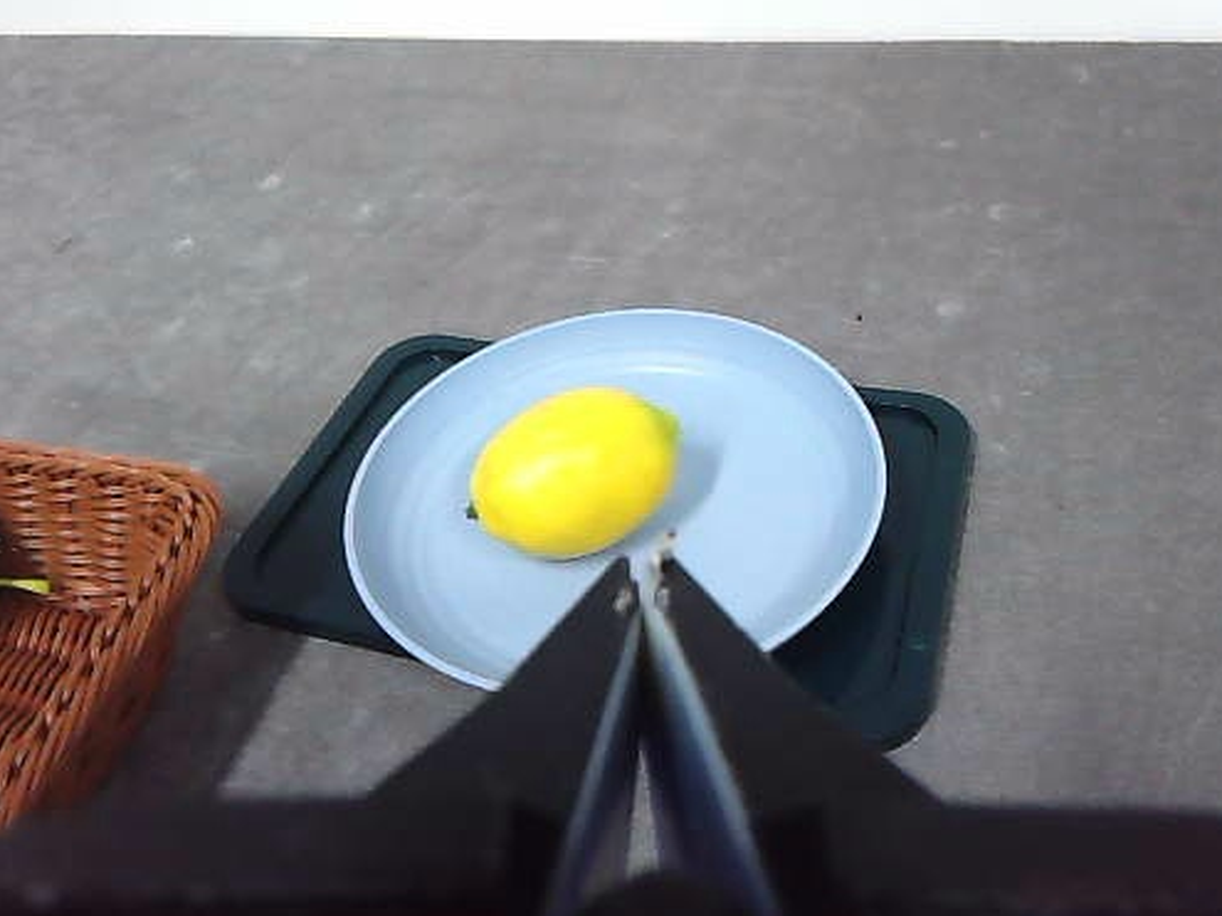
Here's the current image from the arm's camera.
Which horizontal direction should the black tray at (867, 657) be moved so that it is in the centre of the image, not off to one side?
left
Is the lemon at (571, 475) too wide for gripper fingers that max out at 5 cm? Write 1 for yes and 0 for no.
1
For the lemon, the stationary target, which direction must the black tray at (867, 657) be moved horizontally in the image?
left
